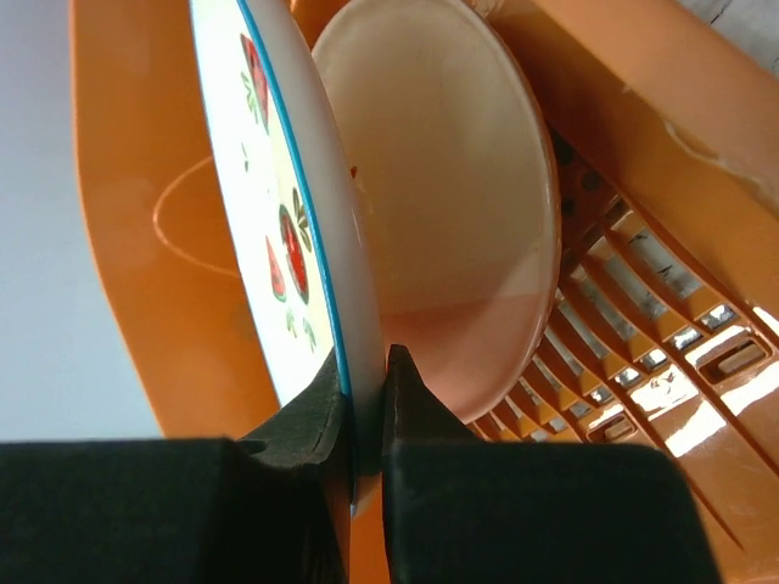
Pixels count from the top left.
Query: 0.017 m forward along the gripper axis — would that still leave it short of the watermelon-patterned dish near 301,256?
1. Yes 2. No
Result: 1.
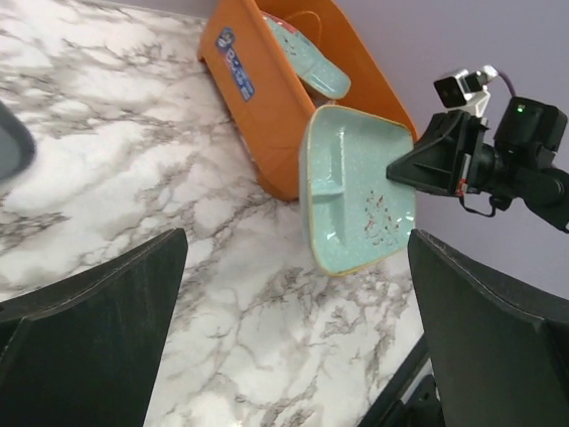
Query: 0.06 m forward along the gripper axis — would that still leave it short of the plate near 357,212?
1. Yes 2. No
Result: 1.
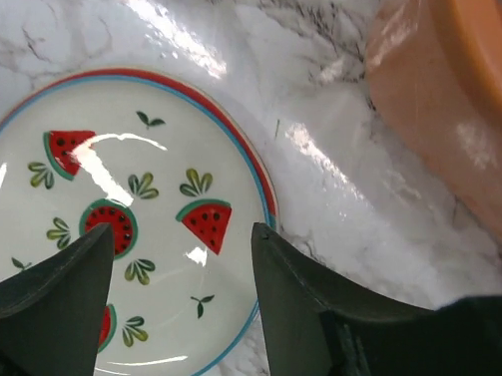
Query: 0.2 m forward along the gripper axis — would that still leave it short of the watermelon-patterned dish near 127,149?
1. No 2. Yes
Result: 1.
